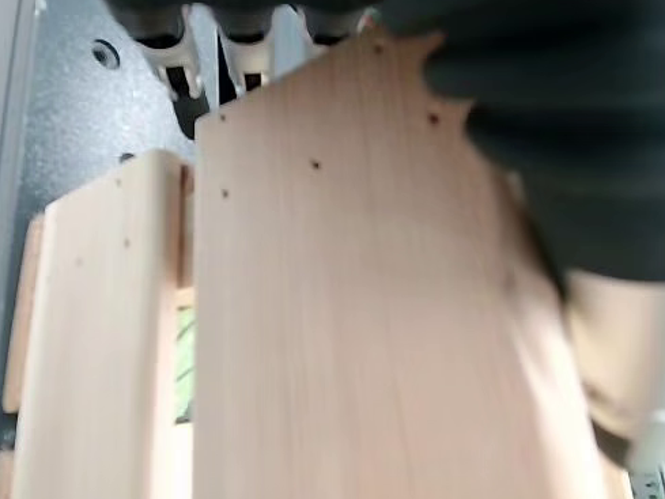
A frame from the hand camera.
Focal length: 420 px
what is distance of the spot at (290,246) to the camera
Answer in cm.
8.8 centimeters
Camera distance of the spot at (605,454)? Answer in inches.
2.8 inches
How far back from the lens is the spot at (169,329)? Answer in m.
0.113 meters
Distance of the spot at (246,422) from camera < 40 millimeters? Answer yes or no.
No
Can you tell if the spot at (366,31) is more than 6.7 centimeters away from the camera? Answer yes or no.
Yes
